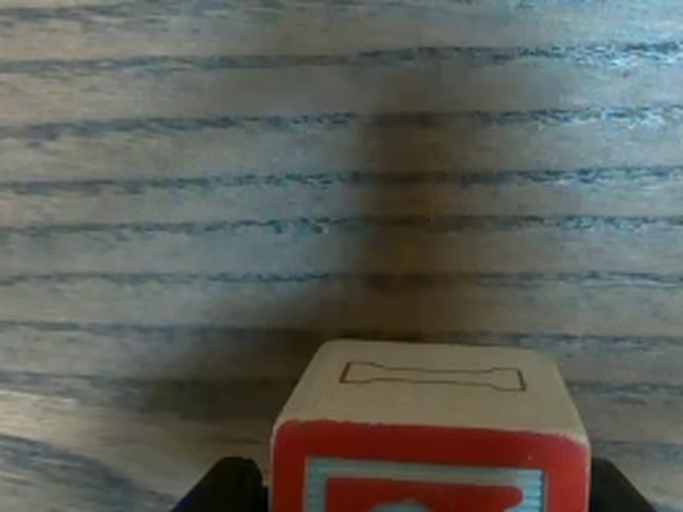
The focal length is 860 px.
Taking depth into account, point (526, 405) and point (602, 48) are 0.046 meters apart.
Point (524, 305) lies at a distance from point (395, 368) of about 0.021 meters.
Of the two, point (524, 305) and point (526, 405), the one nearest the camera is point (526, 405).
The direct distance between point (274, 106) and point (295, 177) works out to 0.009 meters.
Point (395, 368) lies at roughly 0.097 meters from the camera.
Point (602, 48) is at a depth of 0.102 meters.
The scene depth at point (148, 429) is 0.116 meters.
Point (295, 177) lies at roughly 0.109 meters from the camera.
